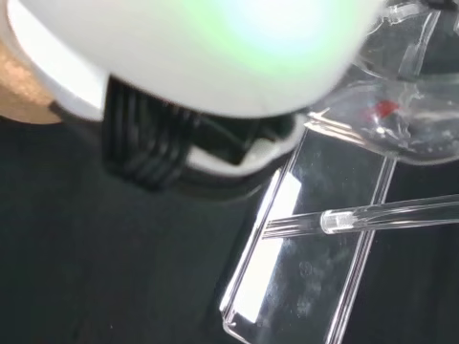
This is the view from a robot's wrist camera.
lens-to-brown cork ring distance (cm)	23.6
